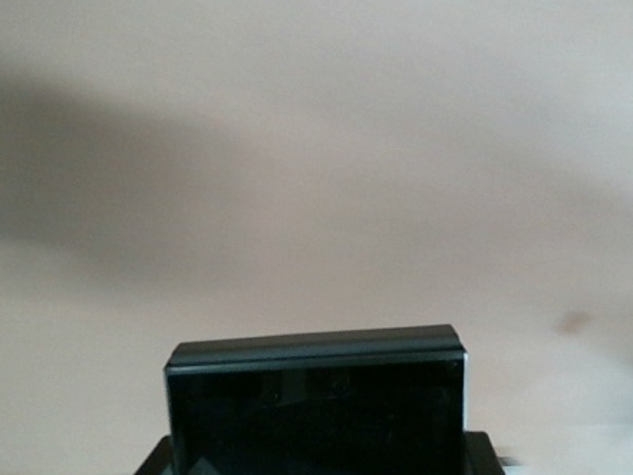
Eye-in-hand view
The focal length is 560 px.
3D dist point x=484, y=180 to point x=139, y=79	21 cm
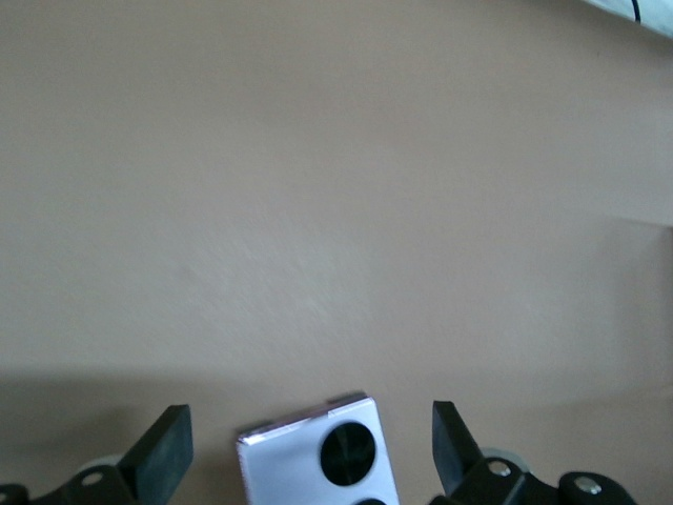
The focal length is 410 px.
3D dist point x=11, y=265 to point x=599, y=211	40 cm
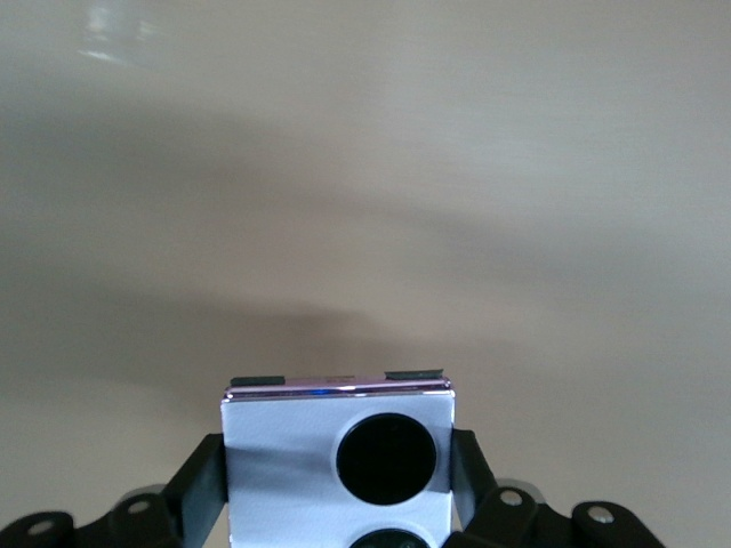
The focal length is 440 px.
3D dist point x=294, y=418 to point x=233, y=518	4 cm
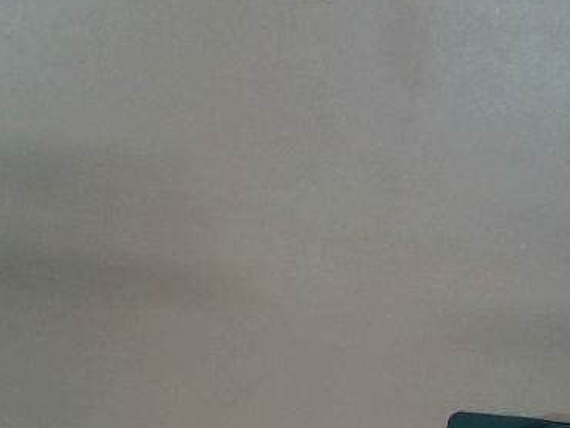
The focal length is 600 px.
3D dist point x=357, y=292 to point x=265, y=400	13 cm
